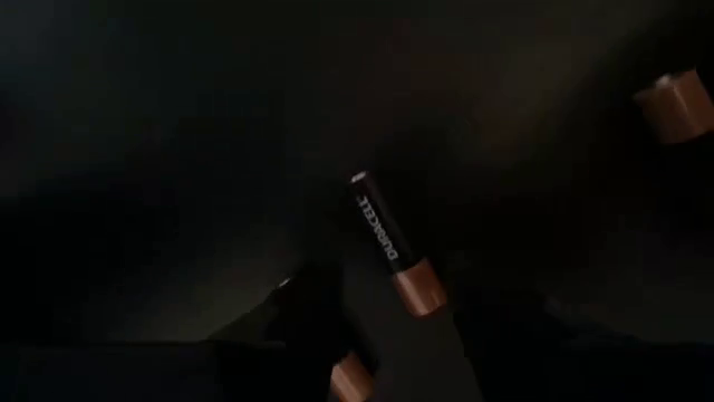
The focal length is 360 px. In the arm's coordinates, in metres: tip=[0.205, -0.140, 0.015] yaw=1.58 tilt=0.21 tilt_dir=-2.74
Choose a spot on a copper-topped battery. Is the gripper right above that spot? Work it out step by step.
Copper-topped battery: at (681, 107)
Where the gripper would land: (392, 245)
Offset right in the picture ≈ 0.081 m
Offset up in the picture ≈ 0.047 m
Picture right, in the arm's axes = (cos(yaw), sin(yaw)) = (cos(1.58), sin(1.58)) = (-0.009, 1.000)
Picture up, in the arm's axes = (-sin(yaw), cos(yaw)) = (-1.000, -0.009)
Move = offset right · picture right + offset up · picture up = 0.081 · (-0.009, 1.000) + 0.047 · (-1.000, -0.009) = (-0.048, 0.081) m
Target = tip + move = (0.205, -0.140) + (-0.048, 0.081) = (0.157, -0.059) m
Length of the move = √((-0.048)² + 0.081²) = 0.094 m
Lined up (within 0.02 m)? 0.094 ≥ 0.02, so no
